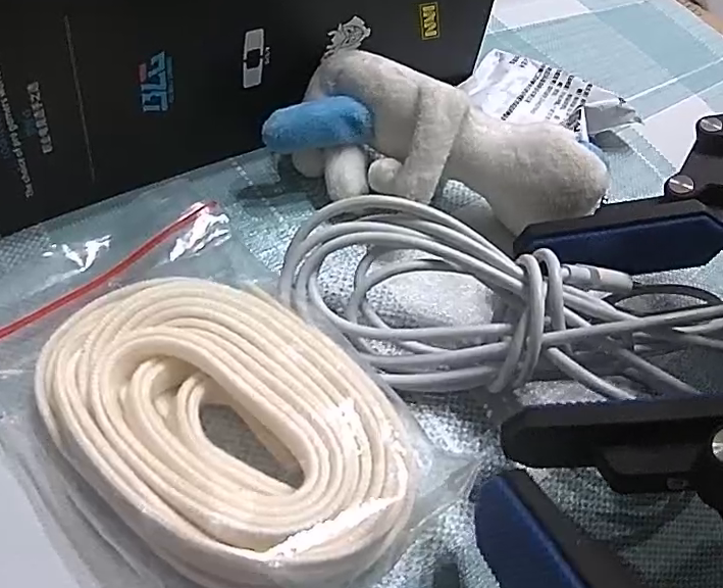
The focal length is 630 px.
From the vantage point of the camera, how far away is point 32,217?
0.508ft

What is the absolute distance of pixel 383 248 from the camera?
150 mm

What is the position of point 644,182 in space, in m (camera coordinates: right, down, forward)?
(0.112, -0.042, 0.223)

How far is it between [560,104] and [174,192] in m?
0.15

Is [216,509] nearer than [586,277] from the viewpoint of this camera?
Yes

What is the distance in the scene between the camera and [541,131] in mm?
165

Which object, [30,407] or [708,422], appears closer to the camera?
[708,422]

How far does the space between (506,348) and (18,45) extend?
12.8cm

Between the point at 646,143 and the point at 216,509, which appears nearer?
the point at 216,509

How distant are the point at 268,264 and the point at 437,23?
0.328 ft

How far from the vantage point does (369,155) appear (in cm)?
17.5

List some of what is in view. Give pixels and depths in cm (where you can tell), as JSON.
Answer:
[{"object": "crumpled white printed packet", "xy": [547, 90], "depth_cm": 22.9}, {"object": "clear zip bag", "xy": [220, 411]}, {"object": "bundled white cable", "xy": [424, 268]}, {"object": "open black box", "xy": [220, 44], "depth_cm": 15.1}]

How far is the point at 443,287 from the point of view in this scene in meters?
0.17

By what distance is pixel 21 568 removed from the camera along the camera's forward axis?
10.7cm

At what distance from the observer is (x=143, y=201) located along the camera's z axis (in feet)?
0.56

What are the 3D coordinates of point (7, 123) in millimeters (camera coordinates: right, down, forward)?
(-83, -42, 128)

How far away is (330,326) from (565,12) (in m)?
0.25

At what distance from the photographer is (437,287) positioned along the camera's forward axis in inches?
6.71
